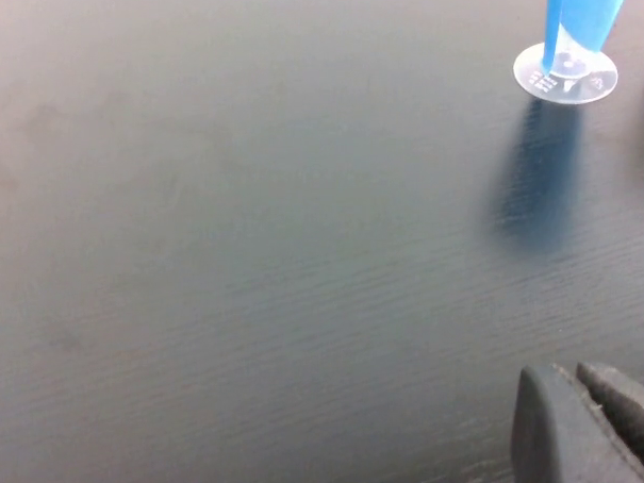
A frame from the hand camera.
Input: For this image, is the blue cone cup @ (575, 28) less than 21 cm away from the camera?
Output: no
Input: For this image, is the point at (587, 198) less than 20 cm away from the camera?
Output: no
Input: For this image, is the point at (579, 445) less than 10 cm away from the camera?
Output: yes
